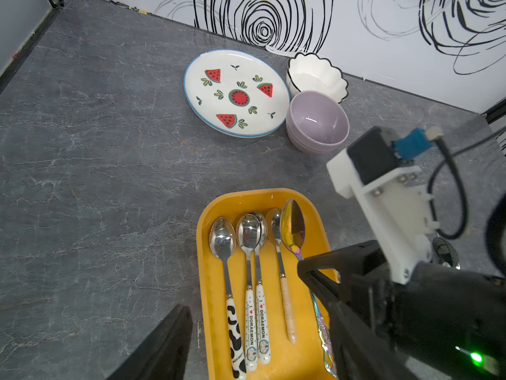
- fingertips → the silver spoon at (222, 244): 8.0 inches
